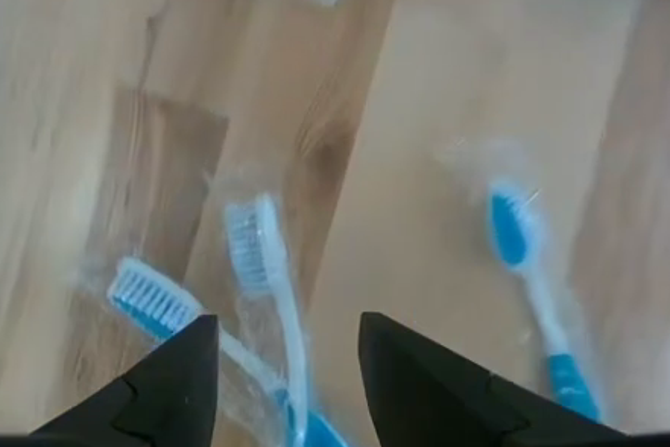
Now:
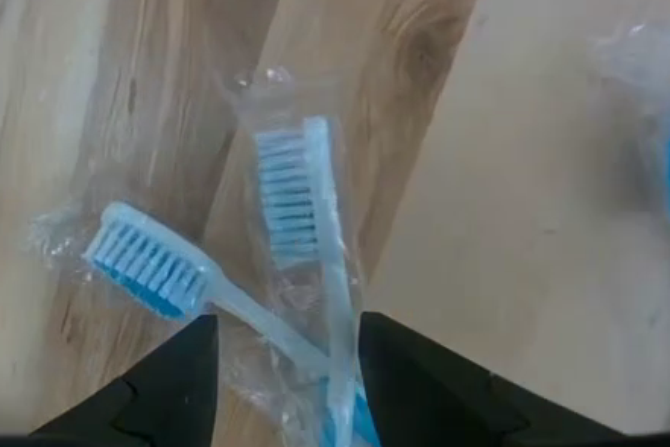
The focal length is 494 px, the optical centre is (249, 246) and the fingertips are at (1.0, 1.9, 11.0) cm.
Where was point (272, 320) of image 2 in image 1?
[238, 344]
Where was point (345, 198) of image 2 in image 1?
[288, 252]
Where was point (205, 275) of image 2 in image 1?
[192, 309]
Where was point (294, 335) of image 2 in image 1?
[254, 357]
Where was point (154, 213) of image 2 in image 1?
[153, 265]
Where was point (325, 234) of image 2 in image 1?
[279, 275]
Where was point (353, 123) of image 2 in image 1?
[284, 208]
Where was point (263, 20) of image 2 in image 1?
[218, 141]
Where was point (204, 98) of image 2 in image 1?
[179, 192]
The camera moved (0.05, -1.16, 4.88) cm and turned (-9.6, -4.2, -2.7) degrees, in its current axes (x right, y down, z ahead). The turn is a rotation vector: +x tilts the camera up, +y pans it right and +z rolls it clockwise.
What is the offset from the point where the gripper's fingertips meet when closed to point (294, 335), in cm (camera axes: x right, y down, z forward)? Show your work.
Same point in image 1: (254, 357)
Lens distortion: small
Without the rotation = (254, 357) rotated by (9.6, 4.2, 2.7) degrees = (287, 274)
Disparity in y = 274 - 335 = -61 px
Pixels from centre = 274 - 246 = 28 px
Depth = (focal length * move down - pixels from centre * move ahead) / disparity = (494 * (-1.16) - 28 * 4.88) / (-61) = (-573.04 - 136.64) / (-61) = -709.68 / (-61) = 11.6 cm
Right of the camera = (x - centre x) * depth / focal length = (294 - 249) * 11.6 / 494 = 1.1 cm
Down from the camera = (y - centre y) * depth / focal length = (335 - 246) * 11.6 / 494 = 2.1 cm
Offset = (right, down, depth) - fingertips = (1.1, 2.1, 11.6) - (1.0, 1.9, 11.0) = (0.1, 0.2, 0.6) cm
If I closed now, would that point be between the fingertips? maybe
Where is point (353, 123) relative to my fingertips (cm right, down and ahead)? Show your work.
Same point in image 1: (284, 208)
Lens distortion: small
Without the rotation = (284, 208) rotated by (9.6, 4.2, 2.7) degrees = (326, 125)
Disparity in x = 326 - 353 = -27 px
Pixels from centre = 326 - 249 = 77 px
Depth = (focal length * move right - pixels from centre * move ahead) / disparity = (494 * 0.05 - 77 * 4.88) / (-27) = (24.7 - 375.76) / (-27) = -351.06 / (-27) = 13.0 cm
Right of the camera = (x - centre x) * depth / focal length = (353 - 249) * 13.0 / 494 = 2.7 cm
Down from the camera = (y - centre y) * depth / focal length = (123 - 246) * 13.0 / 494 = -3.2 cm
Offset = (right, down, depth) - fingertips = (2.7, -3.2, 13.0) - (1.0, 1.9, 11.0) = (1.7, -5.1, 2.0) cm
If I closed now, would that point be between the fingertips? no
